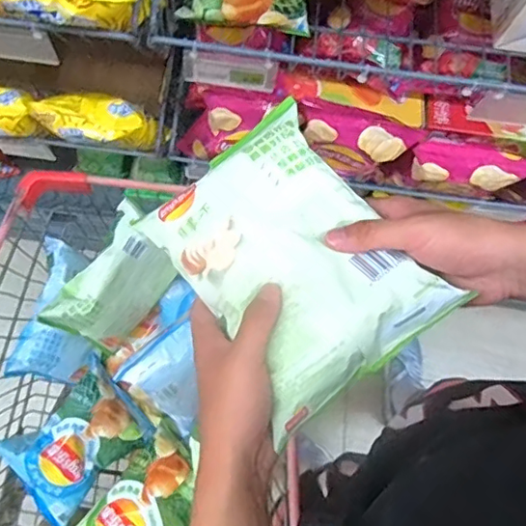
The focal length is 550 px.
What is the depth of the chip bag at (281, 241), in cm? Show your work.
Edge pixels: (213, 158), (379, 369)
True size: about 20.0 cm
Apparent size = sqrt((379 - 213)^2 + (369 - 158)^2) = 268 px
Depth = focal length * true size / apparent size = 550 * 20.0 / 268 = 41.0 cm
